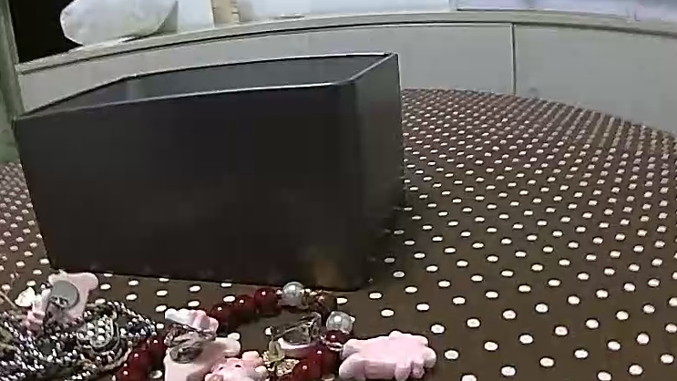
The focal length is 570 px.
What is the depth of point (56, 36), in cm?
216.9
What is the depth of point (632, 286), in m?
0.17
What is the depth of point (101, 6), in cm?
136.8
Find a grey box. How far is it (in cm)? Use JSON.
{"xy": [262, 169], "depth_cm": 17.7}
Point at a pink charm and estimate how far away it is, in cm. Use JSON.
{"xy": [384, 358], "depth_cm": 14.4}
